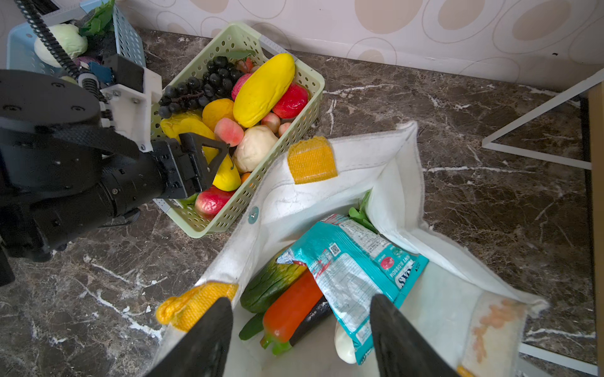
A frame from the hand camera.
What do the fingertips have to move, sideways, up/down and forward/back, to reach the white grocery bag located at <402, 182>? 8.1 centimeters right; 1.6 centimeters up; 8.7 centimeters forward
how much left or right till im lined up with the green gourd located at <271, 280> 3.8 centimeters left
Between the dark eggplant located at <310, 321> and the orange carrot located at <294, 306>, which sits closer to the tool tip? The orange carrot
which way to nudge the arm for the yellow fruit located at <225, 173>, left or right Left
Would moving the gripper 20 centimeters in its pointing direction leave it still before the teal snack packet located at <353, 261>? Write 1 for yes and 0 for no. 0
how far till the fingertips are even with the yellow fruit located at <225, 173> About 22.0 centimeters
